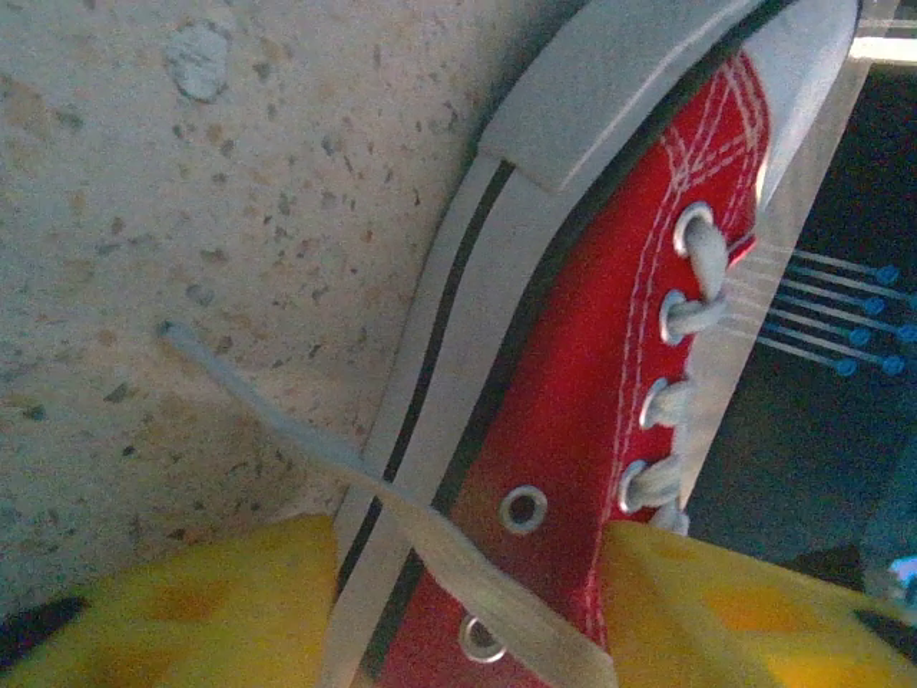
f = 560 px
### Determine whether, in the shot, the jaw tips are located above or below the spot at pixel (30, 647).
above

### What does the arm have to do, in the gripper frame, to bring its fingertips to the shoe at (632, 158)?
right by 2.6 centimeters; up by 5.9 centimeters; forward by 2.5 centimeters

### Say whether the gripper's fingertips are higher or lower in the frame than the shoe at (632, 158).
lower

